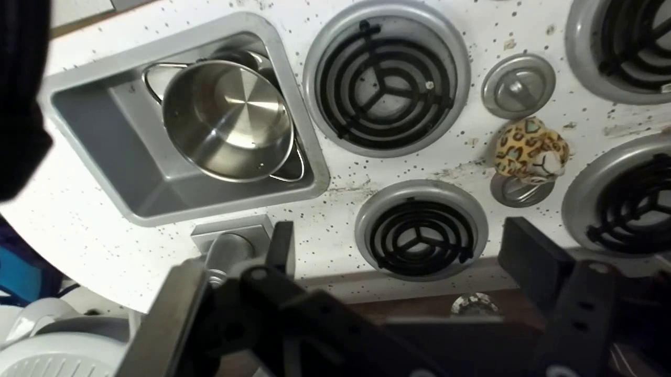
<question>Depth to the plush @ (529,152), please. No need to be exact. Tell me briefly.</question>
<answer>The camera sees the plush @ (529,152) at a depth of 31 cm.</answer>
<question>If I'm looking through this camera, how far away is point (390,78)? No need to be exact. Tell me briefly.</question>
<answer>The range from the camera to point (390,78) is 31 cm.</answer>
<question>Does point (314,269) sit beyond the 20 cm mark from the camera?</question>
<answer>Yes</answer>
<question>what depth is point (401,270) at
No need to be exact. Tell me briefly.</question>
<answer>The camera sees point (401,270) at a depth of 42 cm.</answer>
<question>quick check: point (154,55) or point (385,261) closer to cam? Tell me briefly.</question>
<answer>Weighing point (154,55) against point (385,261) for camera distance, the nearer is point (154,55).</answer>
